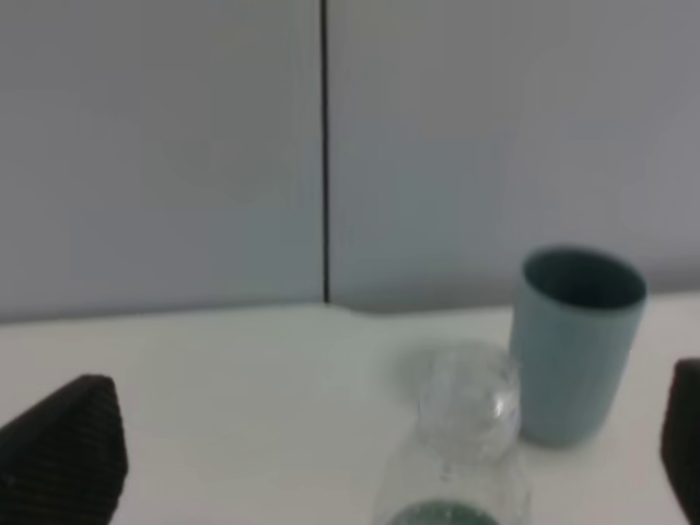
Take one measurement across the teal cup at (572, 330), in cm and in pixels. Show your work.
Actual size ≈ 12.7 cm
Opposite edges: (544, 444), (592, 250)
Apparent size = sqrt((592 - 544)^2 + (444 - 250)^2) = 200 px
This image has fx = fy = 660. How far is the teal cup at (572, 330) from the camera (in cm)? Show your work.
Distance = focal length * actual size / apparent size = 660 * 12.7 / 200 = 41.9 cm
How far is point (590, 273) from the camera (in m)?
0.433
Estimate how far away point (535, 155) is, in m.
0.535
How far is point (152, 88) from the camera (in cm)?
45.7
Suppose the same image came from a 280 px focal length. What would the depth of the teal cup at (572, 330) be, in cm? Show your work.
Distance = focal length * actual size / apparent size = 280 * 12.7 / 200 = 17.8 cm
